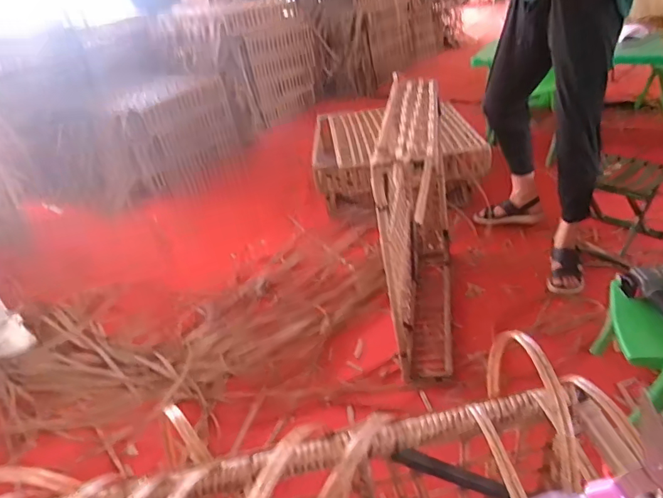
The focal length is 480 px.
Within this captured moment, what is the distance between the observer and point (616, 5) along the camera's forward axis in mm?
1133

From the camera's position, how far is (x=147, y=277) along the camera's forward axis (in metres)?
1.956

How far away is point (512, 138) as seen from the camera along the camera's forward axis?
5.445ft

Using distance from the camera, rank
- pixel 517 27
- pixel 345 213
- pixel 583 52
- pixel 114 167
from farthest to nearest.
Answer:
pixel 114 167, pixel 345 213, pixel 517 27, pixel 583 52

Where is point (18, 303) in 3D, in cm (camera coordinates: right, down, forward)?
(-111.2, 19.5, 182.7)

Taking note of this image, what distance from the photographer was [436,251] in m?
1.826

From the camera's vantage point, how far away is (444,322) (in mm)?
1465

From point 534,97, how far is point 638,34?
23.64 inches

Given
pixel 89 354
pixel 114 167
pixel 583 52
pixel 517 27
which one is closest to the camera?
pixel 583 52

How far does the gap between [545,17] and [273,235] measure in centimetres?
135.3

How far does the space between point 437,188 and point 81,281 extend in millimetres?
1434

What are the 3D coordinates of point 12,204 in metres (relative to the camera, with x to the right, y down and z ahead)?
(-1.412, -0.197, 2.283)

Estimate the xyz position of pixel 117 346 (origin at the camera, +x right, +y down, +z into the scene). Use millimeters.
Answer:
(-662, 306, 1562)

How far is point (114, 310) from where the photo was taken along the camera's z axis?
1.720 metres

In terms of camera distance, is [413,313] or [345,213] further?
[345,213]

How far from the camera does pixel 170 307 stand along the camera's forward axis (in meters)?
1.724

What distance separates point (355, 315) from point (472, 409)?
1.093 metres

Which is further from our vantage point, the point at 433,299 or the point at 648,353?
the point at 433,299

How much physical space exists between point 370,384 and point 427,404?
0.170 metres

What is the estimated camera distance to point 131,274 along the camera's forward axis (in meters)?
2.001

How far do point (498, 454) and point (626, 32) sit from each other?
8.670 ft

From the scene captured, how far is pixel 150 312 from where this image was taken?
5.561 ft
